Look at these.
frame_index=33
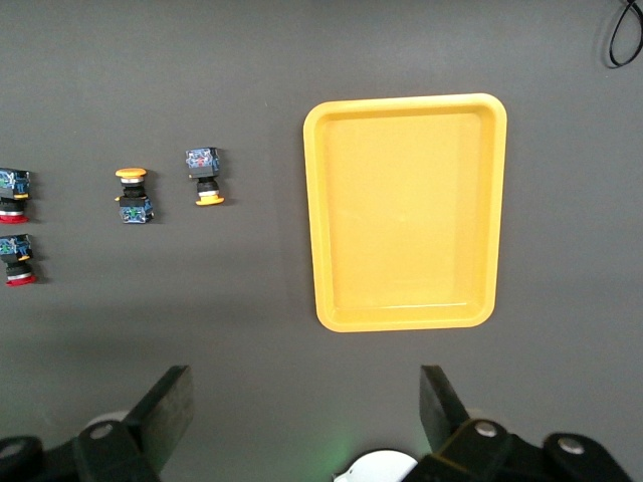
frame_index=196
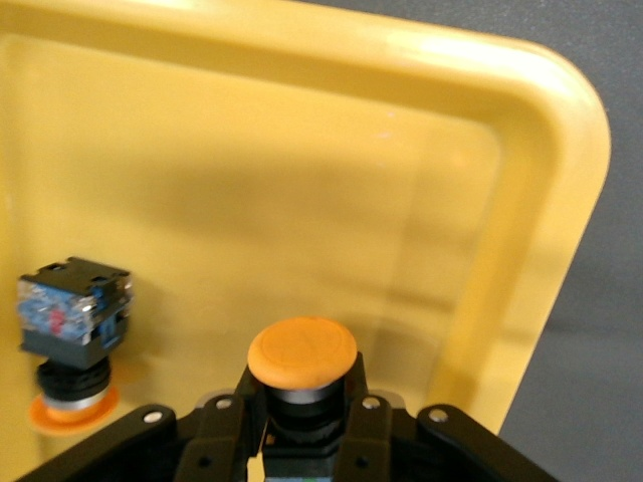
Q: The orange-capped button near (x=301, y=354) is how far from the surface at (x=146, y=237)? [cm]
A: Approximately 10.1 cm
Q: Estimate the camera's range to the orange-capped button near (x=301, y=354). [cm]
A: Approximately 13.1 cm
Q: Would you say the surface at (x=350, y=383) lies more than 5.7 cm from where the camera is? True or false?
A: True
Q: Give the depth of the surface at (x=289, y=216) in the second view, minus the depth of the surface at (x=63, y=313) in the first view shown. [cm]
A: -46.5 cm
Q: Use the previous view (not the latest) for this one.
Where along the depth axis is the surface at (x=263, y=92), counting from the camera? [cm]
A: Approximately 52.8 cm
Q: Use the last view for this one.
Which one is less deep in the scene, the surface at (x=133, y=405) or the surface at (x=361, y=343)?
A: The surface at (x=361, y=343)
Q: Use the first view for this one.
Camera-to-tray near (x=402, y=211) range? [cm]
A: Approximately 56.5 cm
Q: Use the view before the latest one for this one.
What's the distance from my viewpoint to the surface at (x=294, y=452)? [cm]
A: Approximately 69.7 cm
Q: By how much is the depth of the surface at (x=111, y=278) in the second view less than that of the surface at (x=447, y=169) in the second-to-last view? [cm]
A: 36.6 cm
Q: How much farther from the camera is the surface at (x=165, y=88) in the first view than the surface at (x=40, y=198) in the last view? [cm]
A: 34.6 cm
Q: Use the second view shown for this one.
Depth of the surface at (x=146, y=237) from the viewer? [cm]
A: Approximately 18.3 cm
